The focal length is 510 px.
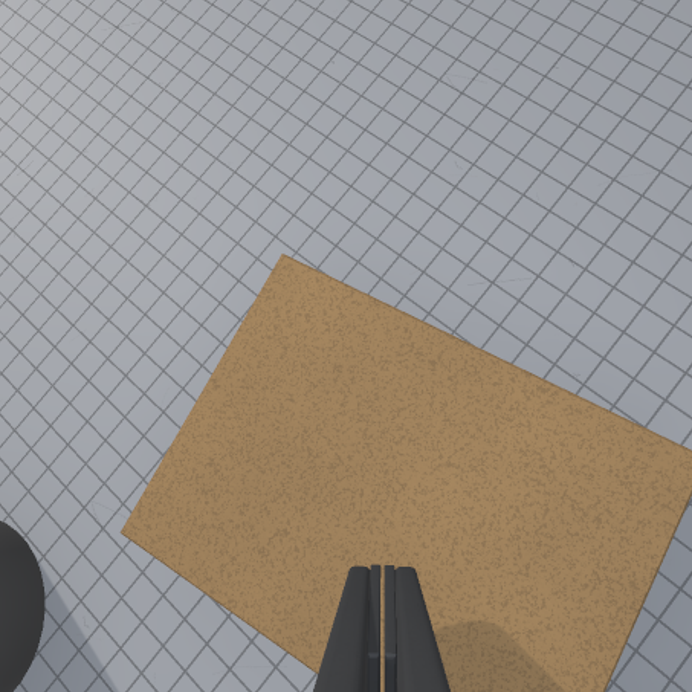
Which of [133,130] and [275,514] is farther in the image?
[133,130]

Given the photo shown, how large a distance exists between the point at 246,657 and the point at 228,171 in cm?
17.8

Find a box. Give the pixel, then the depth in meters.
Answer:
[430, 488], 0.139 meters

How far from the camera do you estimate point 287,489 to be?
14.8 centimetres

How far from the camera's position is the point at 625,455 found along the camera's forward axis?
0.425 ft

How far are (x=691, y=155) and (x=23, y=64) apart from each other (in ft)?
0.951

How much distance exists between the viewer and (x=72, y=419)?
201 mm

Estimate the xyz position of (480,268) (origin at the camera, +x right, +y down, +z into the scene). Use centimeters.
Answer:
(4.8, -2.8, 17.7)

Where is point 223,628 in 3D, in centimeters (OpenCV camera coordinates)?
(-4.0, 9.4, 17.1)

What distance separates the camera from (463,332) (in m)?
0.174

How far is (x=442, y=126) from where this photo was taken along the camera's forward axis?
192 millimetres

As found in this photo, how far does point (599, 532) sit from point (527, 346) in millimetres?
63

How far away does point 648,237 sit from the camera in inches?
6.54

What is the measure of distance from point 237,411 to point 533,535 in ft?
0.299

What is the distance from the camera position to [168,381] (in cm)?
19.5

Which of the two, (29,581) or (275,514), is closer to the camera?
(275,514)

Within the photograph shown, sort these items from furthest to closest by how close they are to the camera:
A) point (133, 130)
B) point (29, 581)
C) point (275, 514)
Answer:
point (133, 130)
point (29, 581)
point (275, 514)

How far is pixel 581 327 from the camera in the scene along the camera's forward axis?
0.541ft
